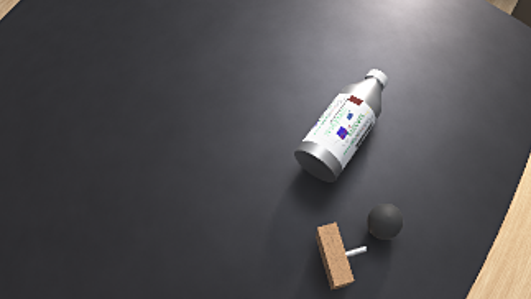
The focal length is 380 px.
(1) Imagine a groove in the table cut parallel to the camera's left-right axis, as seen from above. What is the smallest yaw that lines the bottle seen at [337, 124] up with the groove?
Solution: 54°
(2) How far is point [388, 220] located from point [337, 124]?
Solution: 126 millimetres
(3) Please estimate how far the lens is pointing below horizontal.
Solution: 63°
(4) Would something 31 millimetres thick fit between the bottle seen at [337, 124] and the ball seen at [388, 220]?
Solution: Yes
